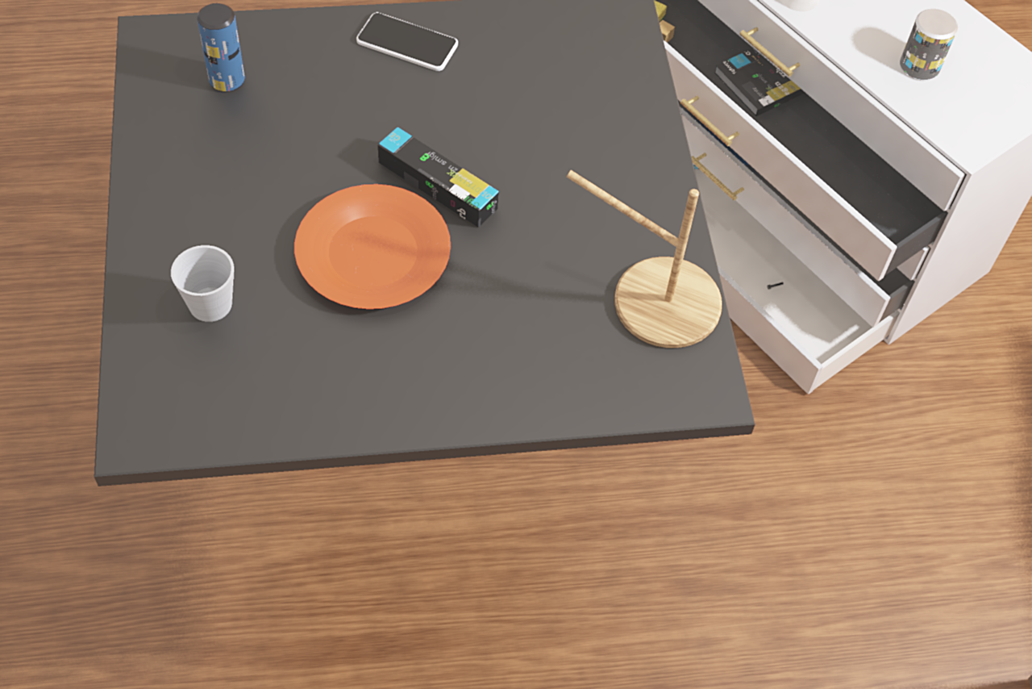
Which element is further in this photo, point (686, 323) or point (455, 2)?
point (455, 2)

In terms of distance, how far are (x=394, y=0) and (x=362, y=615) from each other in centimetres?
154.2

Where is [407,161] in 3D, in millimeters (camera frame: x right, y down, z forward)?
(-153, -258, 1996)

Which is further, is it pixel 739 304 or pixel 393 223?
pixel 739 304

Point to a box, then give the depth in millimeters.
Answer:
[438,177], 1983 millimeters

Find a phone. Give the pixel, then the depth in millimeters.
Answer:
(407,41), 2169 millimeters

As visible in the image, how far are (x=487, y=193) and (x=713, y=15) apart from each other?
112.2cm

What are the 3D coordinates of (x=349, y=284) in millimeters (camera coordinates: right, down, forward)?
(-226, -82, 1918)

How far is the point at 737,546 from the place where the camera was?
2598mm

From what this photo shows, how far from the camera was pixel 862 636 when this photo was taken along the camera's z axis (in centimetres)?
251.3

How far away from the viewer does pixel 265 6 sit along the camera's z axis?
330.3 cm

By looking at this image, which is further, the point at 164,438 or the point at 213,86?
the point at 213,86

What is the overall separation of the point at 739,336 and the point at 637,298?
981mm

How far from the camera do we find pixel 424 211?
198.0 cm

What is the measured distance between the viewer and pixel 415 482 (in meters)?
2.640

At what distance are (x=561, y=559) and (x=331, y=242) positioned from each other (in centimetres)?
87.8

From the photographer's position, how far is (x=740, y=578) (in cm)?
256.4

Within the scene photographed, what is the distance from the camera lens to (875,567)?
2588 mm

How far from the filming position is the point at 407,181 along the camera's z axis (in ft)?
6.648
